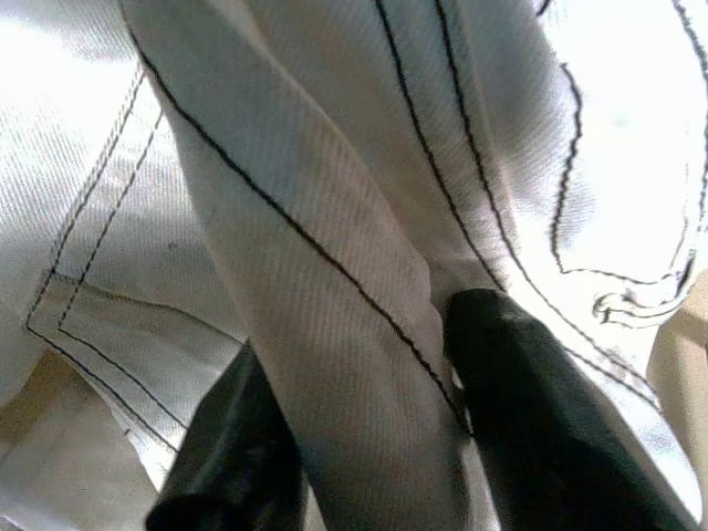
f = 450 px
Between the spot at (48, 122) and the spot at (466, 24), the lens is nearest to the spot at (466, 24).
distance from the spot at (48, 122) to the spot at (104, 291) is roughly 3.8 centimeters
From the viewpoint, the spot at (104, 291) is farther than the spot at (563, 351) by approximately 3.4 centimeters.
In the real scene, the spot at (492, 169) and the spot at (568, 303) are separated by 4.0 centimeters, point to point.
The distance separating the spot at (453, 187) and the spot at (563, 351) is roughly 3.3 centimeters.
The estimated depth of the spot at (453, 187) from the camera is 8.1 centimeters.
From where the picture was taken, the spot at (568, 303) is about 9.8 centimeters away.
